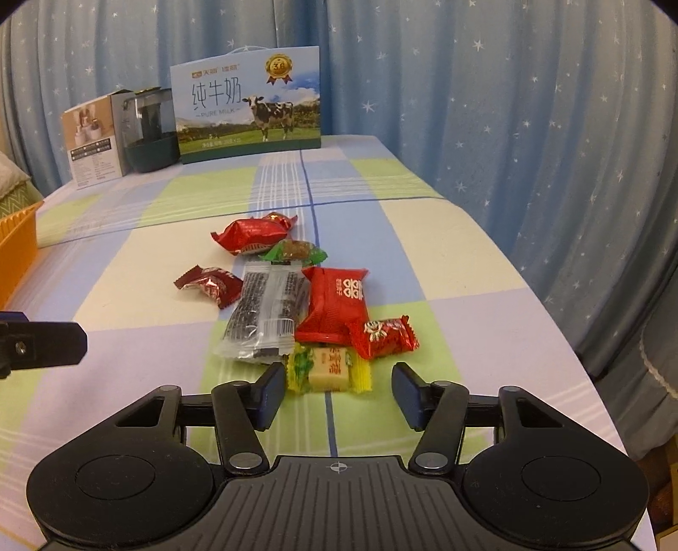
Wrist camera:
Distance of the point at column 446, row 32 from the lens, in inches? 19.7 inches
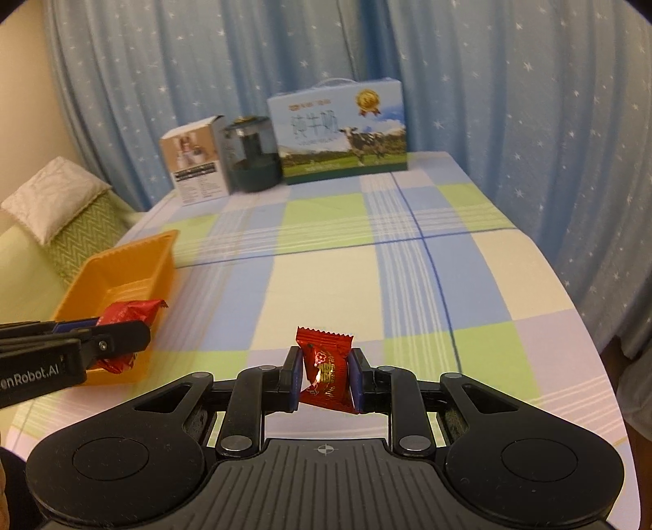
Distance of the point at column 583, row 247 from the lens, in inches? 30.5 inches
